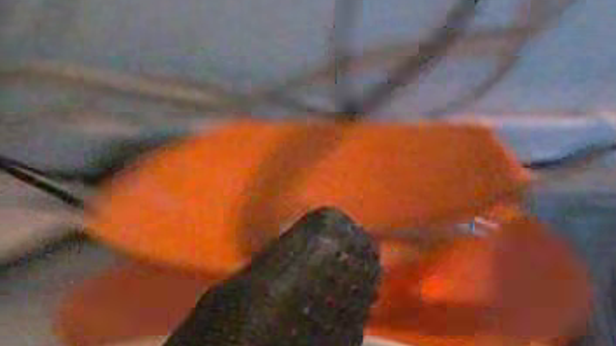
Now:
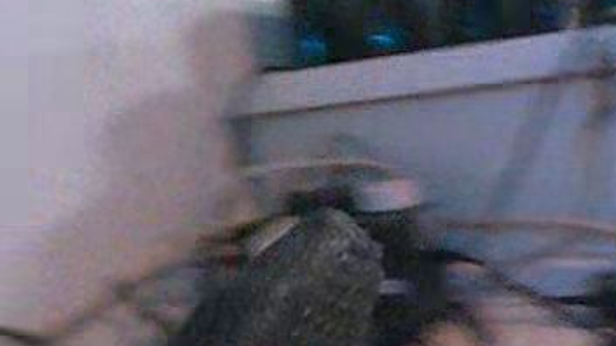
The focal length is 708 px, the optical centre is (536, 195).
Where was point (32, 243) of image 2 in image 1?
out of view
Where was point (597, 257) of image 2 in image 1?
[109, 119]
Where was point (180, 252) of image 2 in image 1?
out of view
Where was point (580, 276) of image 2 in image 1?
[82, 143]
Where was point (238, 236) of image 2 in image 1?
out of view
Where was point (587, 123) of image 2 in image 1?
out of view
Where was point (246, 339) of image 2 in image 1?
on the gripper
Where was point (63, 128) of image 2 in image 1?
out of view
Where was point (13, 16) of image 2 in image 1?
out of view
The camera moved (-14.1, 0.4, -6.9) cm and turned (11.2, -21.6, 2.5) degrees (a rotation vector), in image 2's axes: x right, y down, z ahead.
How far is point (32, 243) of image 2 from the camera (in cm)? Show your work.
Match in image 1: out of view, so can't triangulate
Estimated depth ≈ 48.3 cm
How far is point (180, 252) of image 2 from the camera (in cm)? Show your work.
Match in image 1: out of view, so can't triangulate
Estimated depth ≈ 59.2 cm
